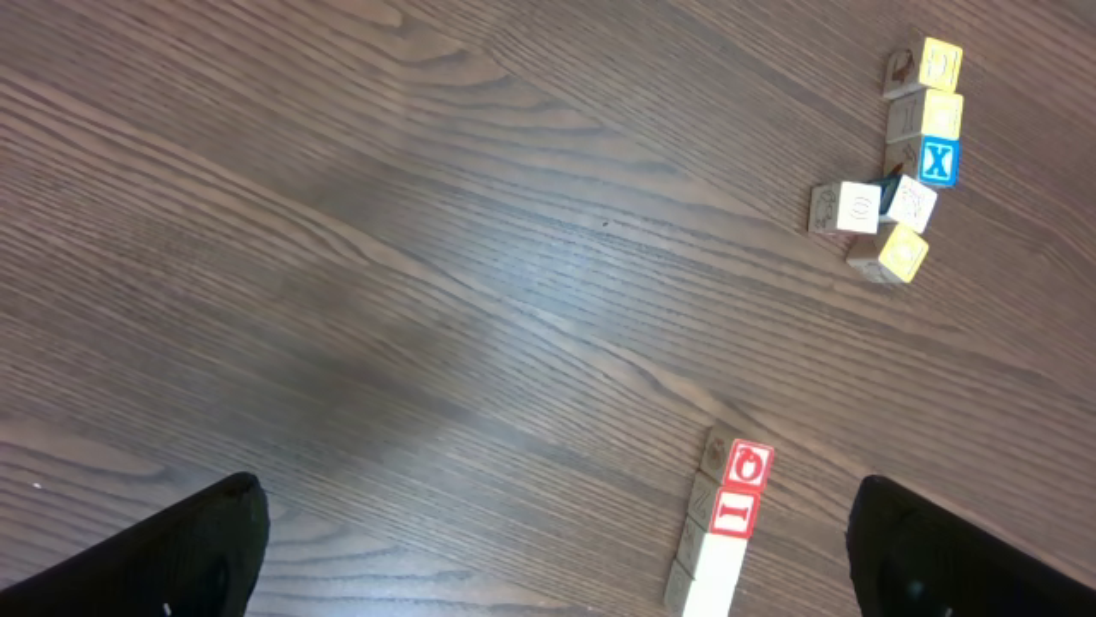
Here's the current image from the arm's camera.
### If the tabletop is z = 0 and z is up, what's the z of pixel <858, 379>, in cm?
0.0 centimeters

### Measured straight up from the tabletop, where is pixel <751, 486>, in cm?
3.0 centimeters

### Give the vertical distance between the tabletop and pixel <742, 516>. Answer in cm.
3.0 centimeters

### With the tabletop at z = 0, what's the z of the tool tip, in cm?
24.3 centimeters

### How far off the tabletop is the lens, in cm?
33.5 centimeters

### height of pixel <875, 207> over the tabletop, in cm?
3.1 centimeters

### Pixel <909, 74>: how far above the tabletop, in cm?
2.2 centimeters

